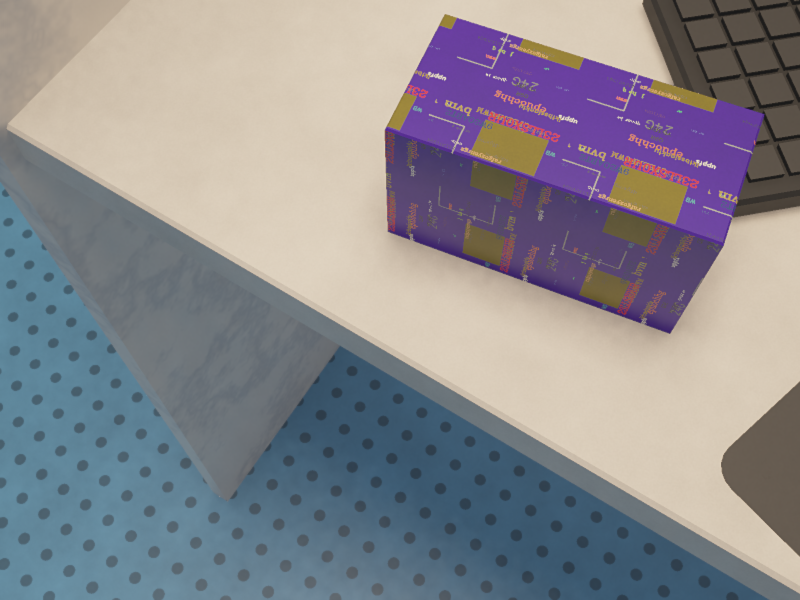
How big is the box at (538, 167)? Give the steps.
Physical span ≈ 13.1 cm
Endpoints: (389, 120), (729, 227)
Span in the image = √((729 - 389)² + (227 - 120)²) = 356 px
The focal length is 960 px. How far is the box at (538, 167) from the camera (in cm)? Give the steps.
Depth = focal length × physical span / span in the image = 960 × 13.1 / 356 = 35.3 cm
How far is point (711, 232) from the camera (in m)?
0.343
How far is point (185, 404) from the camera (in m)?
0.827
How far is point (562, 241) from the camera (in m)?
0.382
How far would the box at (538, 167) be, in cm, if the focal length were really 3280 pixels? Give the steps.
Depth = focal length × physical span / span in the image = 3280 × 13.1 / 356 = 120.7 cm
